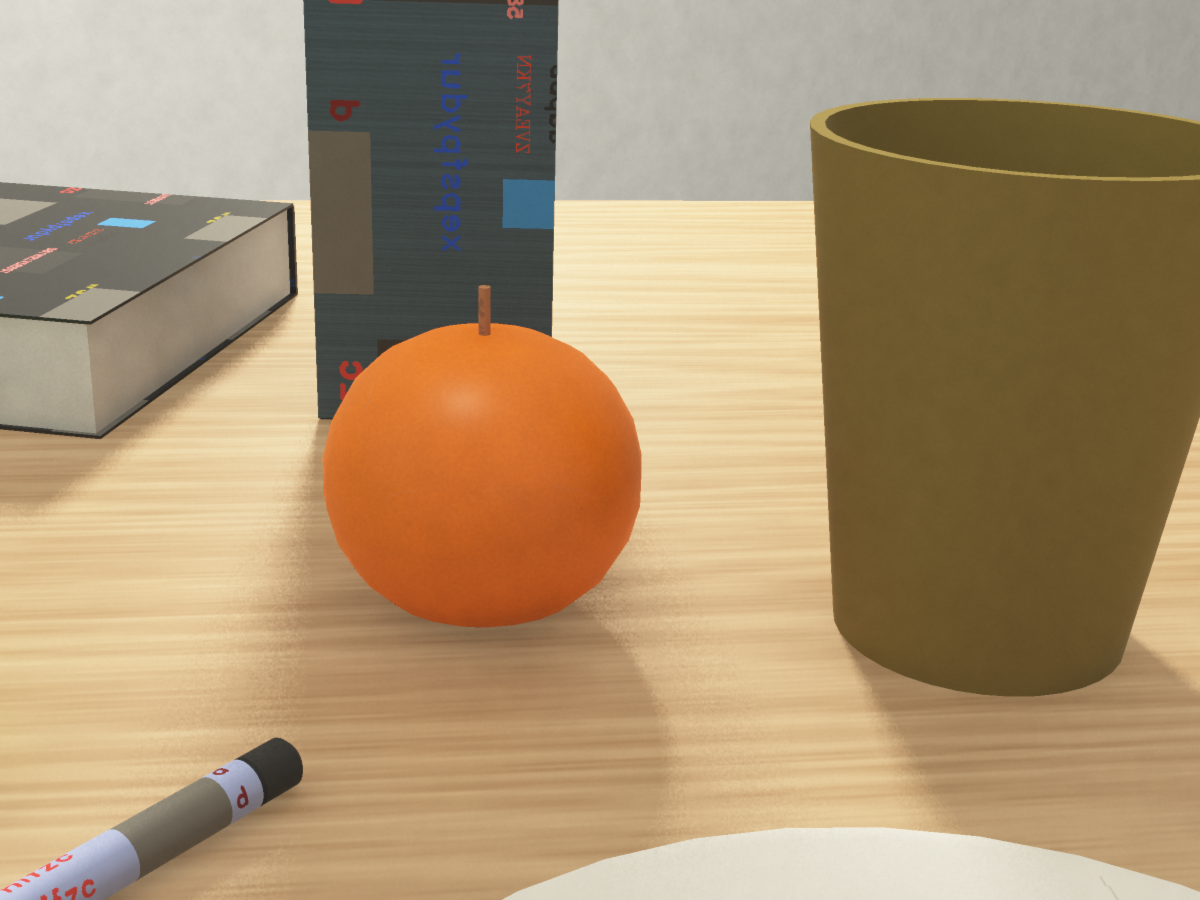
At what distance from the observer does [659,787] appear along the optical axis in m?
0.290

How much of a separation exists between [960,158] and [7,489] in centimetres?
24.9

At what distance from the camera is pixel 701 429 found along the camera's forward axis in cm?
46.5

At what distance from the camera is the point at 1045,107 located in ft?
1.157

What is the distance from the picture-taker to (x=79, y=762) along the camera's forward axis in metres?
0.292

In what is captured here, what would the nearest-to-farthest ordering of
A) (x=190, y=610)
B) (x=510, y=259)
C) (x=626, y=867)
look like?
(x=626, y=867)
(x=190, y=610)
(x=510, y=259)

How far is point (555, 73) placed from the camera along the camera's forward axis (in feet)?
1.405

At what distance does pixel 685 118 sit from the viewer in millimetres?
3723

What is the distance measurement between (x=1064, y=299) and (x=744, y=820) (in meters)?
0.108

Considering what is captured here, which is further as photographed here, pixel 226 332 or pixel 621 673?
pixel 226 332

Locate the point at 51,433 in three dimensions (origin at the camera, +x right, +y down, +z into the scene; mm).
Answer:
(-153, -5, 445)

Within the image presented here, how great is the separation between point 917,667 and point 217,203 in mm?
339

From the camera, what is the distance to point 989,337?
29.0cm

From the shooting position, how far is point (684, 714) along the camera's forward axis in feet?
1.031

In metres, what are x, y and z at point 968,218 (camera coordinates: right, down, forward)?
(0.065, -0.041, 0.282)

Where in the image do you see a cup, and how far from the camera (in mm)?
(1003,378), 293 mm

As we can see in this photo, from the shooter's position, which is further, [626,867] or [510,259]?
[510,259]

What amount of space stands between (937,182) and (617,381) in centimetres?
22.9
